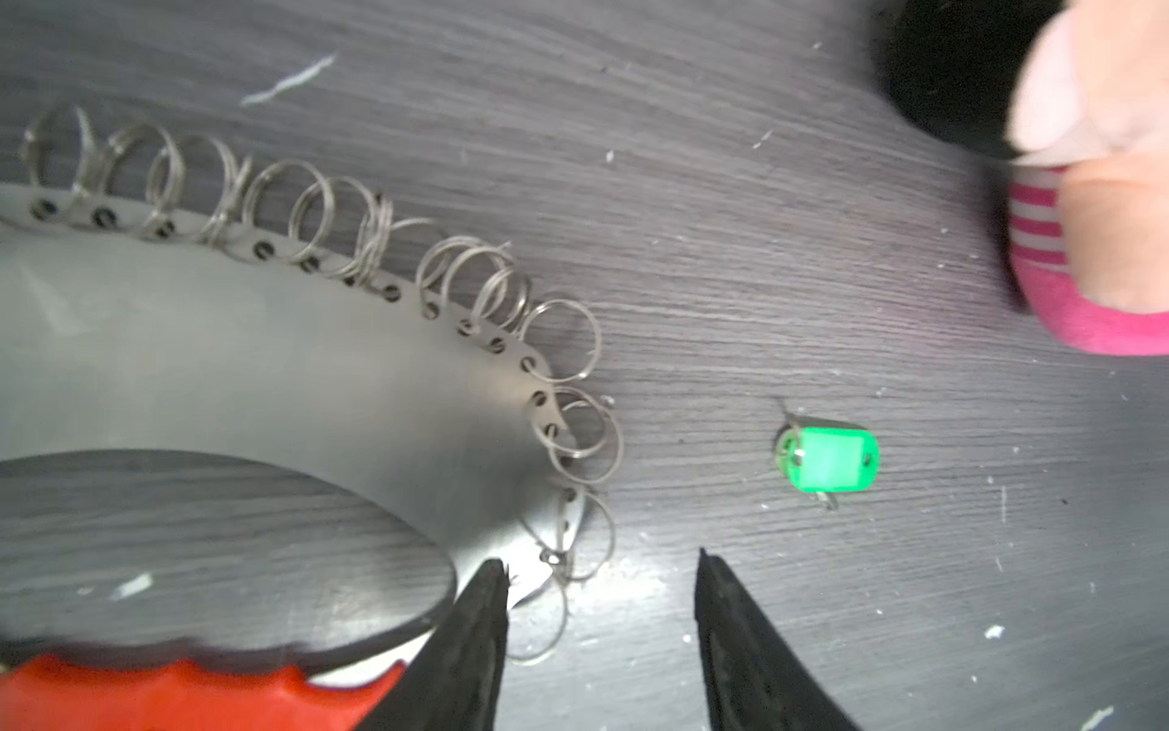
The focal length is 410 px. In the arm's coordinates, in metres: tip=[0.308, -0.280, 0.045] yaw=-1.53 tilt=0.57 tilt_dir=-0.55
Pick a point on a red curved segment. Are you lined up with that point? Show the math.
Red curved segment: pixel (176, 709)
Spot straight below the gripper: (559, 526)
Error right in the image ≈ -0.092 m
Error up in the image ≈ -0.027 m
Image right, in the arm's axes = (cos(yaw), sin(yaw)) = (cos(-1.53), sin(-1.53)) = (0.041, -0.999)
Image up, in the arm's axes = (-sin(yaw), cos(yaw)) = (0.999, 0.041)
Move = error right × image right + error up × image up = -0.092 × (0.041, -0.999) + (-0.027) × (0.999, 0.041) = (-0.031, 0.091) m
Target = tip + move = (0.308, -0.280) + (-0.031, 0.091) = (0.277, -0.189) m
Distance to move = √((-0.031)² + 0.091²) = 0.096 m
Lined up (within 0.02 m)? 0.096 ≥ 0.02, so no
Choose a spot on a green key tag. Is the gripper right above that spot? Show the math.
Green key tag: pixel (825, 452)
Spot straight below the gripper: (559, 526)
Error right in the image ≈ 0.101 m
Error up in the image ≈ 0.014 m
Image right, in the arm's axes = (cos(yaw), sin(yaw)) = (cos(-1.53), sin(-1.53)) = (0.041, -0.999)
Image up, in the arm's axes = (-sin(yaw), cos(yaw)) = (0.999, 0.041)
Move = error right × image right + error up × image up = 0.101 × (0.041, -0.999) + 0.014 × (0.999, 0.041) = (0.018, -0.100) m
Target = tip + move = (0.308, -0.280) + (0.018, -0.100) = (0.326, -0.380) m
Distance to move = √(0.018² + (-0.100)²) = 0.102 m
Lined up (within 0.02 m)? 0.102 ≥ 0.02, so no
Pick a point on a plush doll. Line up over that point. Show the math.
Plush doll: pixel (1037, 82)
Spot straight below the gripper: (559, 526)
Error right in the image ≈ 0.115 m
Error up in the image ≈ 0.116 m
Image right, in the arm's axes = (cos(yaw), sin(yaw)) = (cos(-1.53), sin(-1.53)) = (0.041, -0.999)
Image up, in the arm's axes = (-sin(yaw), cos(yaw)) = (0.999, 0.041)
Move = error right × image right + error up × image up = 0.115 × (0.041, -0.999) + 0.116 × (0.999, 0.041) = (0.121, -0.110) m
Target = tip + move = (0.308, -0.280) + (0.121, -0.110) = (0.429, -0.390) m
Distance to move = √(0.121² + (-0.110)²) = 0.164 m
Lined up before moving (within 0.02 m)? 0.164 ≥ 0.02, so no
